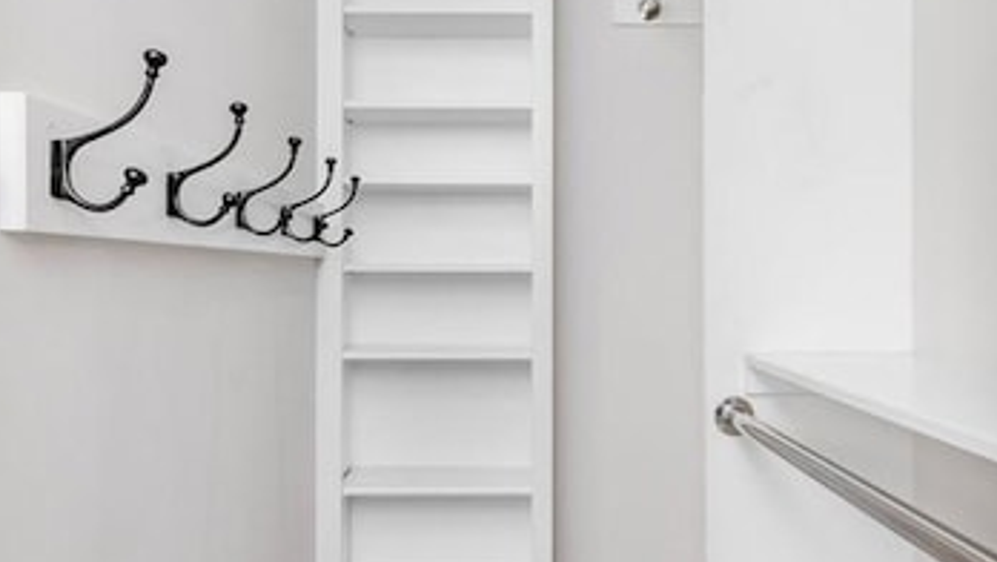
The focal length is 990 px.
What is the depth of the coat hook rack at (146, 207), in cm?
96.0
